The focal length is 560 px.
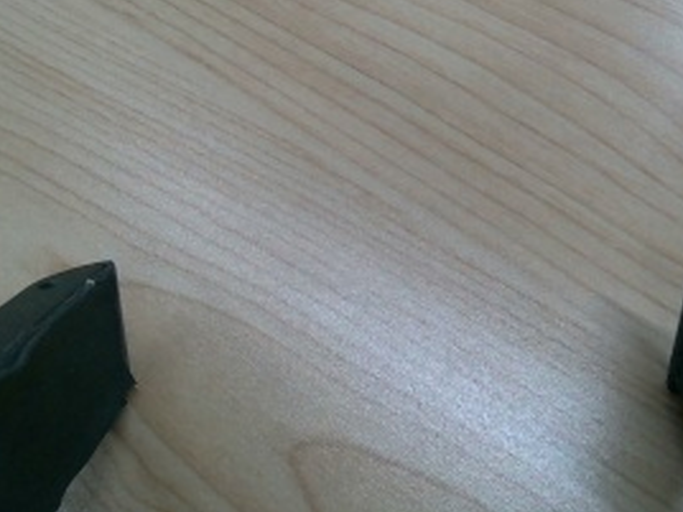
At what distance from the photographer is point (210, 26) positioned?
13.4 centimetres

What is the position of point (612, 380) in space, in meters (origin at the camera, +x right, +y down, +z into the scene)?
(0.047, 0.022, 0.096)

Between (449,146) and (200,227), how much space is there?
0.179 ft

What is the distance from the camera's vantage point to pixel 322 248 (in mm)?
108

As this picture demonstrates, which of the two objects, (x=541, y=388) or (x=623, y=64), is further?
(x=623, y=64)

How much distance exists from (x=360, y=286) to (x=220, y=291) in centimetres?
2.6

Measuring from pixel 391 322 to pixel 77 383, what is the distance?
52 mm

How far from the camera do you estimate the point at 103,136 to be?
120 mm

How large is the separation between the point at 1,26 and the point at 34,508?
0.121m

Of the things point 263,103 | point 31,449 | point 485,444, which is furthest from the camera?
point 263,103

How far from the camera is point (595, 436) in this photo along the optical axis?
9.2cm

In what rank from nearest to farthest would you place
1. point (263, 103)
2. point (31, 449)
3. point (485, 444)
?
point (31, 449)
point (485, 444)
point (263, 103)

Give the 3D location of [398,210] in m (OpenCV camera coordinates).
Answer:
(0.011, -0.009, 0.111)

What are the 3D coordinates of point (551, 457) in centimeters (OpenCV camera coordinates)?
(3.4, 3.3, 9.0)

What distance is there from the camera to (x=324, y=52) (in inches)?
5.12

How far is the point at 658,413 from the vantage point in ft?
0.306

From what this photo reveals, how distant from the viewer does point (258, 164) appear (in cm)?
11.6

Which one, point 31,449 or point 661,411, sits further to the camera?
point 661,411

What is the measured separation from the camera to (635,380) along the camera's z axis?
0.314 feet

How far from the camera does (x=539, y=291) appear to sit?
103mm

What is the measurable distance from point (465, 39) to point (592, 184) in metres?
0.047

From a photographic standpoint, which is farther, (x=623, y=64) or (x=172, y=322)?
(x=623, y=64)

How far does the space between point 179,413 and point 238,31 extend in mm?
90
